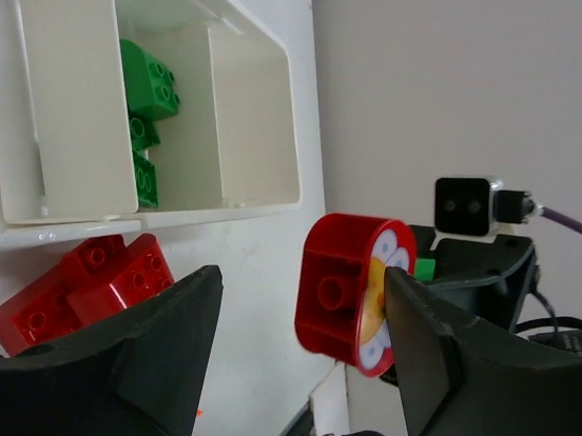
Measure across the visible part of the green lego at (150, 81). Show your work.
Actual size ≈ 4.3 cm
Opposite edges: (146, 51), (156, 119)
Apparent size = √((156 - 146)² + (119 - 51)²) = 69 px
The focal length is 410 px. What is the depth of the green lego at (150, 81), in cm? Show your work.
Distance = focal length × actual size / apparent size = 410 × 4.3 / 69 = 25.6 cm
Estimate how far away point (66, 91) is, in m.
0.21
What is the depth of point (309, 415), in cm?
59.0
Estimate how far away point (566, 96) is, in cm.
67.0
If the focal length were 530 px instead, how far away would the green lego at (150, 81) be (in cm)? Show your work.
Distance = focal length × actual size / apparent size = 530 × 4.3 / 69 = 33.0 cm
